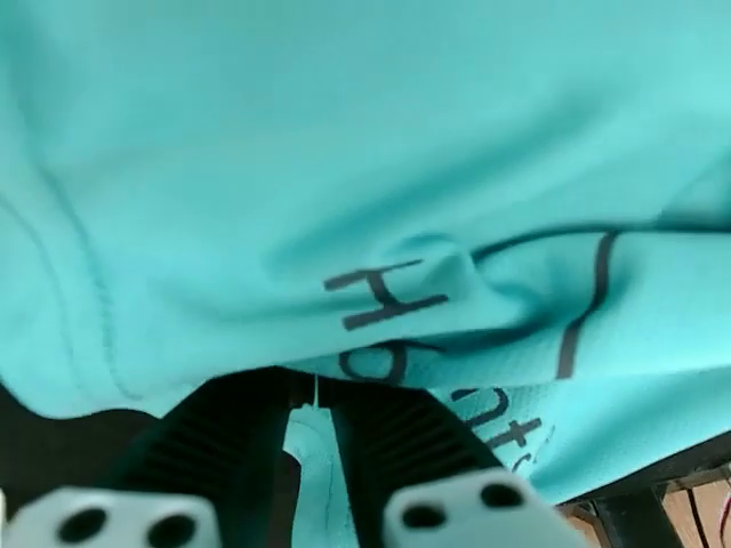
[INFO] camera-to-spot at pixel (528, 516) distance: 3 in
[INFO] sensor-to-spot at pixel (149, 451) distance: 3 in
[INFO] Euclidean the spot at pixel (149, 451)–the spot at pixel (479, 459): 2 in
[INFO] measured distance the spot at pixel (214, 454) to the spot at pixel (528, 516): 2 in
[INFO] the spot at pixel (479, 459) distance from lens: 3 in
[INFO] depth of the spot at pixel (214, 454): 3 in
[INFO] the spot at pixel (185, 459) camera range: 3 in
